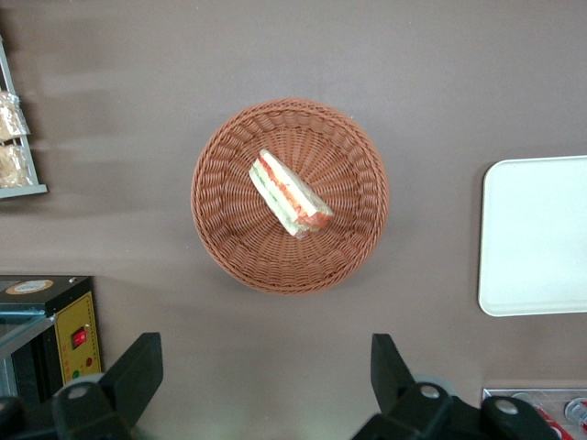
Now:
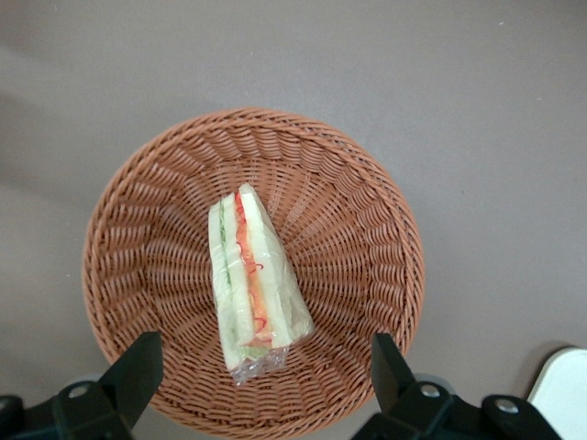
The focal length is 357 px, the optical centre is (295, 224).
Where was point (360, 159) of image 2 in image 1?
[317, 108]
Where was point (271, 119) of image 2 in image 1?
[260, 108]
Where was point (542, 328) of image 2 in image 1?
[473, 159]
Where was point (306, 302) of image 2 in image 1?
[324, 200]
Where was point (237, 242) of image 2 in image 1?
[271, 180]
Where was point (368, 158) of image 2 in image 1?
[320, 105]
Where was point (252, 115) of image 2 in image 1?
[249, 111]
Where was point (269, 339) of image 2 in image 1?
[305, 214]
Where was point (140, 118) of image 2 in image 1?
[188, 140]
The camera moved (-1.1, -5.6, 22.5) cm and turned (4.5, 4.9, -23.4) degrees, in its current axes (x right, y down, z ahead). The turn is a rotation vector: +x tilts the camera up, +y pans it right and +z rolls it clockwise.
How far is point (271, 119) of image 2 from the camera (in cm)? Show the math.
Match in image 1: (260, 108)
Lens distortion: small
Without the rotation = (260, 108) rotated by (-4.5, -4.9, 23.4) degrees = (274, 127)
Parallax in y = 127 - 119 = 8 px, too small to triangulate
Depth by eye: about 28.6 cm
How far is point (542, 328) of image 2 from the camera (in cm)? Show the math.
Match in image 1: (473, 159)
Lens distortion: small
Without the rotation = (473, 159) rotated by (-4.5, -4.9, 23.4) degrees = (442, 255)
Parallax in x = 442 - 542 = -100 px
Pixels from centre = 442 - 295 = 147 px
Depth = (focal length * move right - pixels from centre * move ahead) / parallax = (357 * (-1.1) - 147 * 22.5) / (-100) = (-392.7 - 3307.5) / (-100) = -3700.2 / (-100) = 37.0 cm
